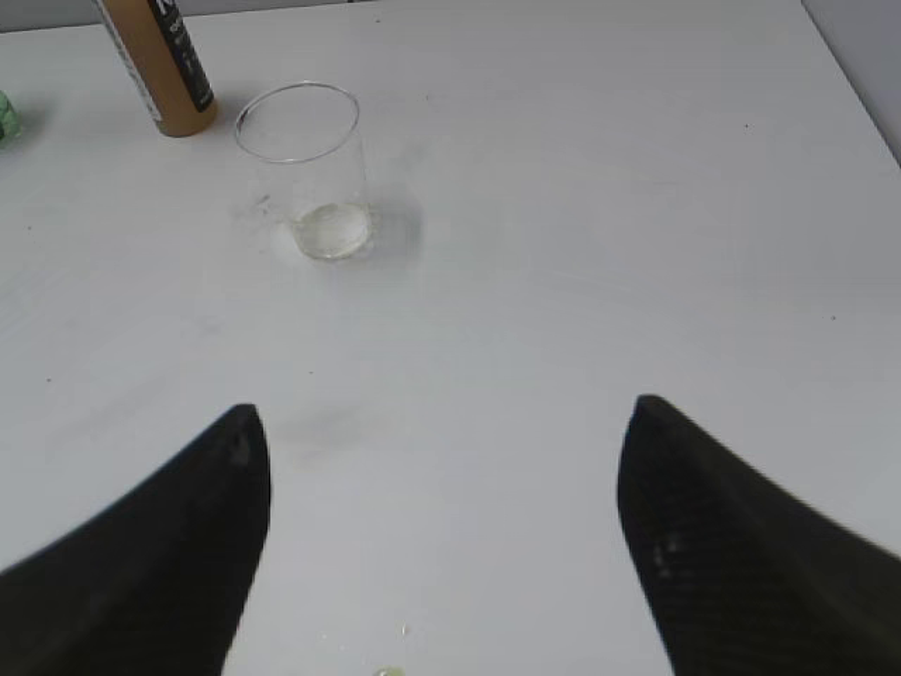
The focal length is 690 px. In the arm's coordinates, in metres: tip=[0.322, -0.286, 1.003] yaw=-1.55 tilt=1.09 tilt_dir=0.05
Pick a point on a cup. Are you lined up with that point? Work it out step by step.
Cup: pixel (309, 172)
Going straight down, the gripper lands: below the picture
Offset right in the picture ≈ -0.079 m
Offset up in the picture ≈ 0.246 m
Picture right, in the arm's axes = (cos(yaw), sin(yaw)) = (cos(-1.55), sin(-1.55)) = (0.021, -1.000)
Picture up, in the arm's axes = (-sin(yaw), cos(yaw)) = (1.000, 0.021)
Move = offset right * picture right + offset up * picture up = -0.079 * (0.021, -1.000) + 0.246 * (1.000, 0.021) = (0.244, 0.084) m
New position = tip + move = (0.322, -0.286) + (0.244, 0.084) = (0.566, -0.202) m
Length of the move = sqrt(0.244^2 + 0.084^2) = 0.258 m
Lined up (within 0.02 m)? 0.258 >= 0.02, so no
